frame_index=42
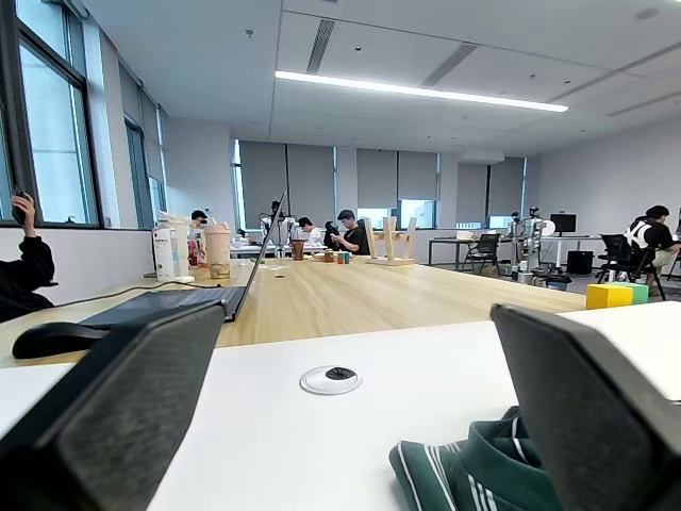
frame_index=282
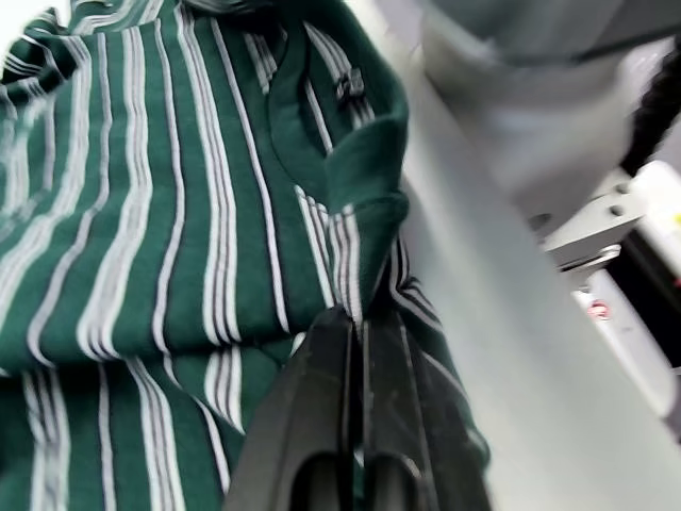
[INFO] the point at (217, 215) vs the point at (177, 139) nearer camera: The point at (217, 215)
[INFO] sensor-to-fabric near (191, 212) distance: 13.5 centimeters
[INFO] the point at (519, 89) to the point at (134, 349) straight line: 20.5 centimeters
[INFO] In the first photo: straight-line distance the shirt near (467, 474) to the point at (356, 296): 56.3 centimeters
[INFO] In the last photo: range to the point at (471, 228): 14.0 centimeters
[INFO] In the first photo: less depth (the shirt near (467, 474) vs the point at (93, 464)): The point at (93, 464)
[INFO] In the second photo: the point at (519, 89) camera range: 16.1 centimeters
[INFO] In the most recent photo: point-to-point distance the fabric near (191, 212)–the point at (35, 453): 9.8 centimeters
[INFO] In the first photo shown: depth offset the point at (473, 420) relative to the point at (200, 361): 14.7 centimeters
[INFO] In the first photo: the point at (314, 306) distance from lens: 63.7 centimeters
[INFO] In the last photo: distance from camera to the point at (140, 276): 12.6 centimeters
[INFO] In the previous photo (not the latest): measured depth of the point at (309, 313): 59.3 centimeters
